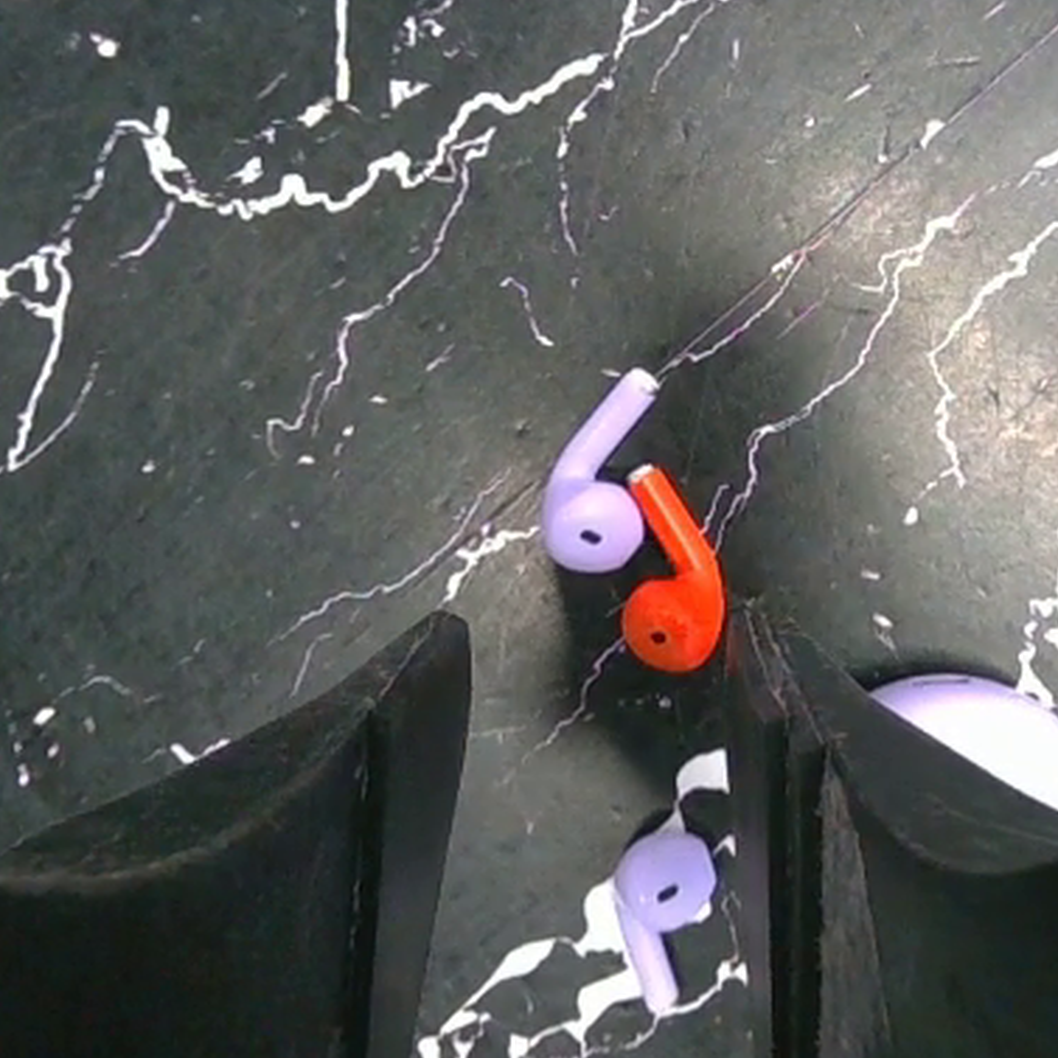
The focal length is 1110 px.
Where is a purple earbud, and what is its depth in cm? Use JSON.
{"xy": [590, 492], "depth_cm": 17.2}
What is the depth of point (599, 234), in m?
0.177
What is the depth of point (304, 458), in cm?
18.9
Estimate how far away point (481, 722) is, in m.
0.192
